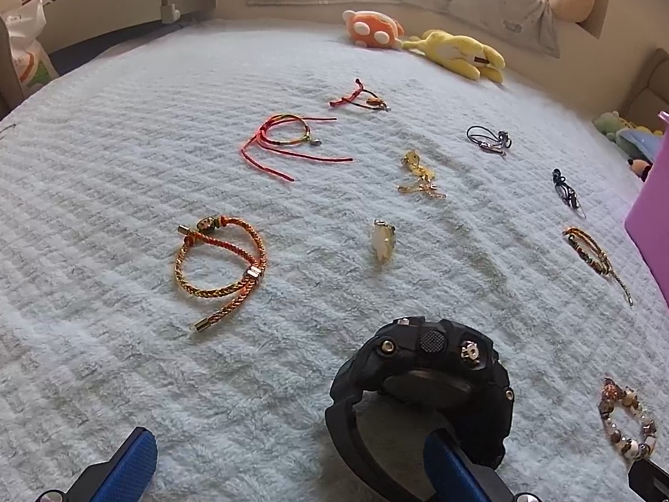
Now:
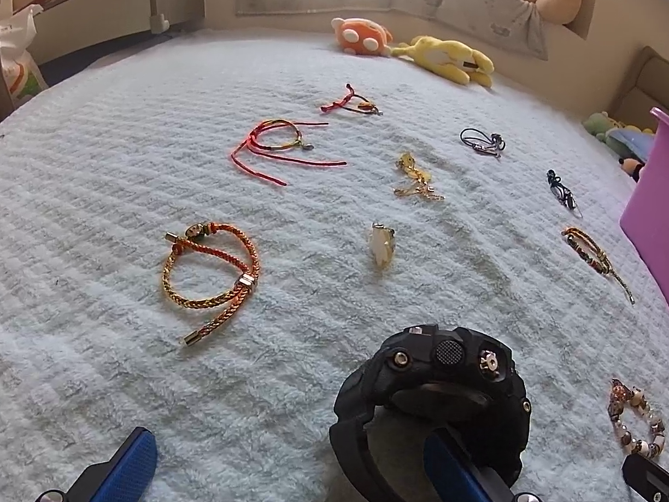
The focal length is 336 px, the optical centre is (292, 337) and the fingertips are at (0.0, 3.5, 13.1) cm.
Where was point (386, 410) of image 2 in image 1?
[379, 395]
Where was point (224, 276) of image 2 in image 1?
[233, 268]
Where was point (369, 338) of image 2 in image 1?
[366, 329]
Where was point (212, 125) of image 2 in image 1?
[223, 119]
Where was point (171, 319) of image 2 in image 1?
[183, 307]
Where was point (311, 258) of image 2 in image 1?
[315, 252]
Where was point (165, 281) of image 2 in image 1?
[178, 272]
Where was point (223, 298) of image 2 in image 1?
[231, 288]
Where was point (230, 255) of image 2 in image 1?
[239, 248]
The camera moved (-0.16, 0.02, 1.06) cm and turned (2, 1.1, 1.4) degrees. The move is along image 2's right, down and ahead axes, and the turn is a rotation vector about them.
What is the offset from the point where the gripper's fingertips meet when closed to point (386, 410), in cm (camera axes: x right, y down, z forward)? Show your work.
Match in image 1: (379, 395)
Lens distortion: small
Corrected for the turn = (379, 395) rotated by (-2, -1.1, -1.4) degrees = (374, 405)
Disparity in x = 374 − 386 = -12 px
Pixels from centre = 374 − 292 = 82 px
Depth = (focal length × move right − pixels from centre × move ahead) ÷ disparity = (336 × (-0.16) − 82 × 1.06) ÷ (-12) = (-53.76 − 86.92) ÷ (-12) = -140.68 ÷ (-12) = 11.7 cm
Right of the camera ≈ 3.5 cm
Down from the camera ≈ 2.7 cm
From the fingertips = (right, down, depth) − fingertips = (3.5, 2.7, 11.7) − (0.0, 3.5, 13.1) = (3.5, -0.8, -1.4) cm
Between the fingers? maybe
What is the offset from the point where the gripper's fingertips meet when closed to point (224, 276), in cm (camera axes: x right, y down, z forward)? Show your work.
Match in image 1: (233, 268)
Lens distortion: small
Corrected for the turn = (233, 268) rotated by (-2, -1.1, -1.4) degrees = (225, 281)
Disparity in y = 281 − 276 = 5 px, too small to triangulate
Estimated depth ≈ 15.3 cm
Right of the camera = (x − centre x) × depth ÷ focal length = (224 − 292) × 15.3 ÷ 336 = -3.1 cm
Down from the camera = (y − centre y) × depth ÷ focal length = (276 − 337) × 15.3 ÷ 336 = -2.8 cm
From the fingertips = (right, down, depth) − fingertips = (-3.1, -2.8, 15.3) − (0.0, 3.5, 13.1) = (-3.1, -6.3, 2.2) cm
Between the fingers? no
